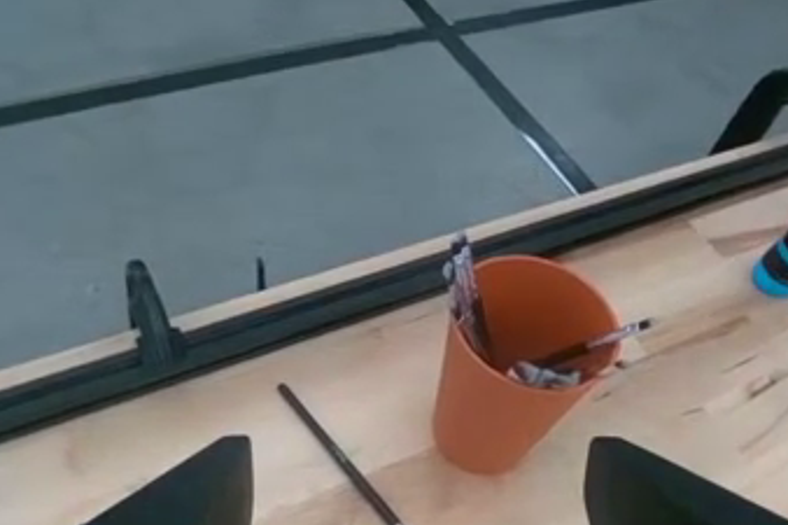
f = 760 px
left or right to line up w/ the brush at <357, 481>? left
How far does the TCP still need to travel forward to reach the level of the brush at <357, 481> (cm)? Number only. 25.8
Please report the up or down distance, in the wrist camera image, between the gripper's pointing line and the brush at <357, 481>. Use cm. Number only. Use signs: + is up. -16.1
